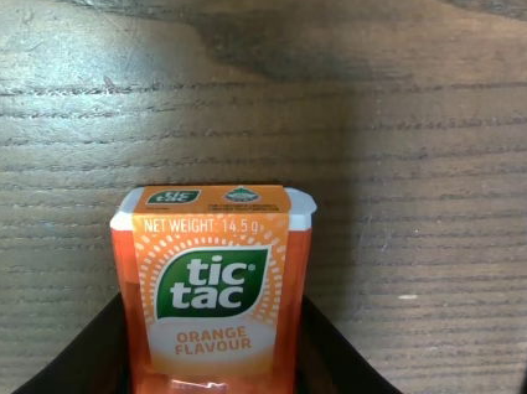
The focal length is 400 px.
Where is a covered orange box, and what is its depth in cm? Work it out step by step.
Location: (211, 240)
Opposite edges: (122, 289), (301, 289)
Span in pixels = 301 - 122 = 179 px
True span ~ 3.4 cm
Depth = focal length * true span / span in pixels = 400 * 3.4 / 179 = 7.6 cm
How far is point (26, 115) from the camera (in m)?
0.083
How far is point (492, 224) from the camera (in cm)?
9.6
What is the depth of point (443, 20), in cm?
8.2
